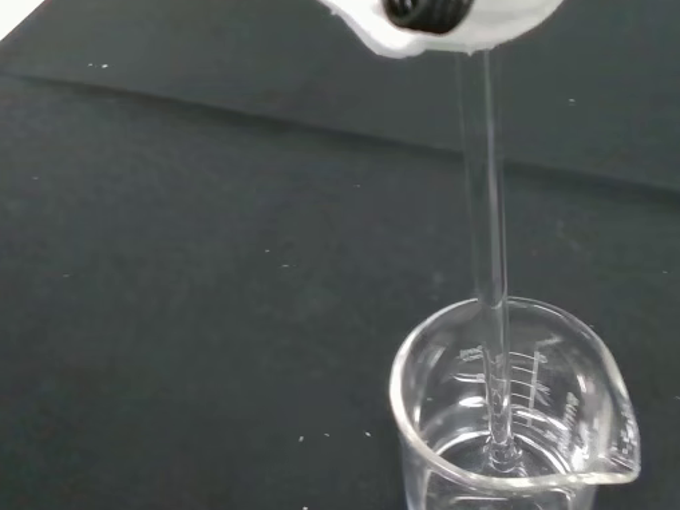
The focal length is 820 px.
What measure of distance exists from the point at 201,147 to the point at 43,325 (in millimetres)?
138

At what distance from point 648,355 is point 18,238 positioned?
1.059ft

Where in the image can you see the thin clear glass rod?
(493, 265)

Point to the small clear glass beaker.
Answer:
(513,459)

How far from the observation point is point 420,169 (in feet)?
1.46

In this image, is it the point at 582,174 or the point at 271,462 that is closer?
the point at 271,462

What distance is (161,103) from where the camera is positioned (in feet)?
1.67

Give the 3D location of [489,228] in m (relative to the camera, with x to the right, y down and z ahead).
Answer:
(0.075, -0.013, 0.410)

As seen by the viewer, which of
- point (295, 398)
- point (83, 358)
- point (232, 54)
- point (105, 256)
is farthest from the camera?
point (232, 54)

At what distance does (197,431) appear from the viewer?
1.159 feet

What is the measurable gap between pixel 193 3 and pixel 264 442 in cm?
35.2

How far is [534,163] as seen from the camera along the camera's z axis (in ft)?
1.44

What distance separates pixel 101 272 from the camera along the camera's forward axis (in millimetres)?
420

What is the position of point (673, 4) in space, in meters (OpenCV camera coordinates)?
(0.208, -0.156, 0.518)

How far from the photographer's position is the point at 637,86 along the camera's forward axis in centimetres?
47.1

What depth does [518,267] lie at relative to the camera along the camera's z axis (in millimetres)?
394

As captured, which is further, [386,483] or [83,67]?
[83,67]

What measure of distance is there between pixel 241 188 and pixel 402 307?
123mm

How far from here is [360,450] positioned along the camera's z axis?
1.111 ft
